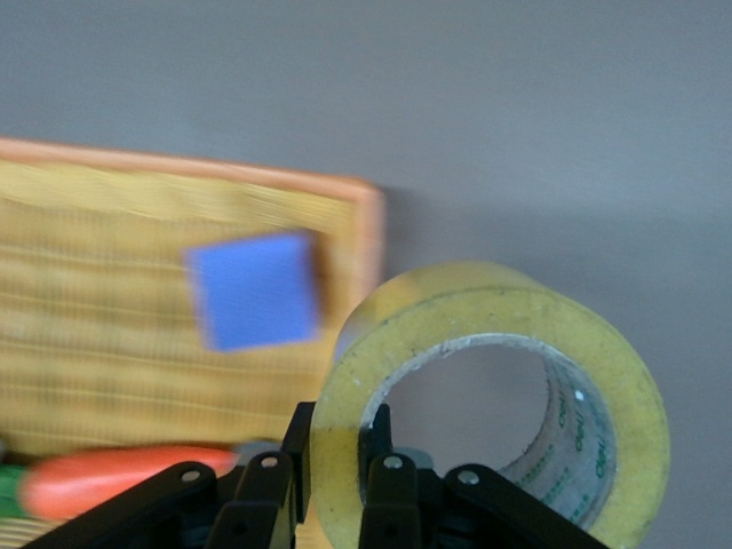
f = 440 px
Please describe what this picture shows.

A black gripper holds a yellowish roll of tape above a grey surface, beside a woven yellow basket containing a blue block and an orange, carrot-like object with a green end.

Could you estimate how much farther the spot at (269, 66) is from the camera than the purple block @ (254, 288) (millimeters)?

Approx. 43mm

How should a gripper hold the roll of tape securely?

It should pinch the wall of the roll, with one finger inside the central hole and the other on the outside.

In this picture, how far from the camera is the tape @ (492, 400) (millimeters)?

Approx. 332mm

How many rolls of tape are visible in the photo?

One roll.

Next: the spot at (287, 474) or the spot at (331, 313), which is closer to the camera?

The spot at (287, 474)

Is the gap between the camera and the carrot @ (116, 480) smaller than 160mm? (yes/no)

No

